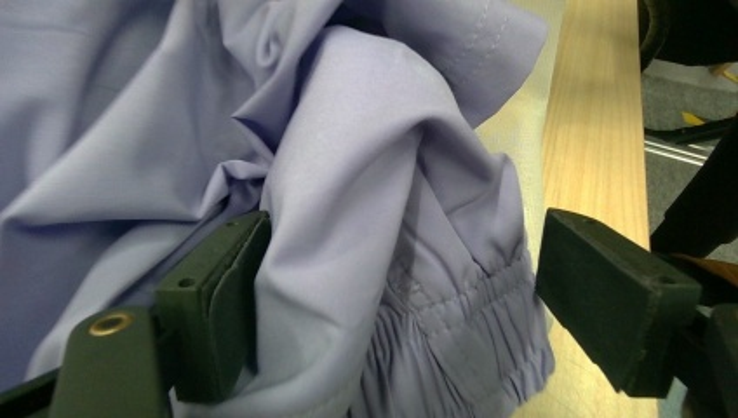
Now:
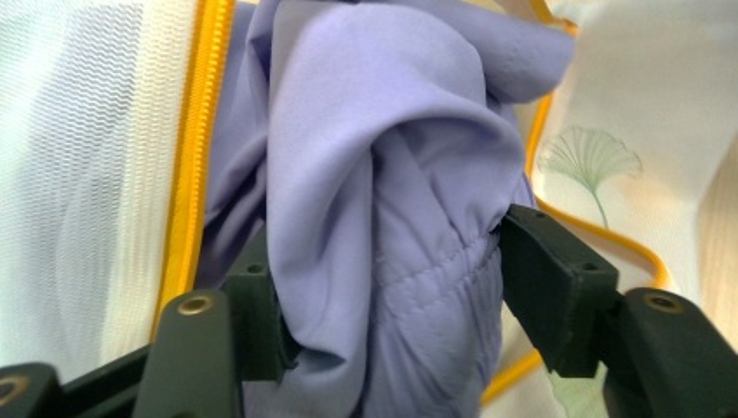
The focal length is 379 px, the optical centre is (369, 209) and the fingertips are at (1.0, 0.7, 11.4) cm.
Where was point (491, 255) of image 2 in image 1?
[252, 138]
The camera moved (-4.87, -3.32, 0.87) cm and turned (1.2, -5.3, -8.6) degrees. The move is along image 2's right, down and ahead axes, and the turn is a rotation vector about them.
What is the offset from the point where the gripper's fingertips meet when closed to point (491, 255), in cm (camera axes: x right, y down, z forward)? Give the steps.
Match in image 1: (252, 138)
Lens distortion: small
Without the rotation = (252, 138) rotated by (-1.2, 5.3, 8.6) degrees = (301, 134)
Disparity in x = 301 − 491 = -190 px
Pixels from centre = 301 − 369 = -68 px
Depth = (focal length × move right − pixels from centre × move ahead) / disparity = (379 × (-4.87) − (-68) × 0.87) / (-190) = (-1845.73 − (-59.16)) / (-190) = -1786.57 / (-190) = 9.4 cm
Right of the camera = (x − centre x) × depth / focal length = (491 − 369) × 9.4 / 379 = 3.0 cm
Down from the camera = (y − centre y) × depth / focal length = (255 − 209) × 9.4 / 379 = 1.1 cm
From the fingertips = (right, down, depth) − fingertips = (3.0, 1.1, 9.4) − (1.0, 0.7, 11.4) = (2.0, 0.4, -2.0) cm
Between the fingers? maybe
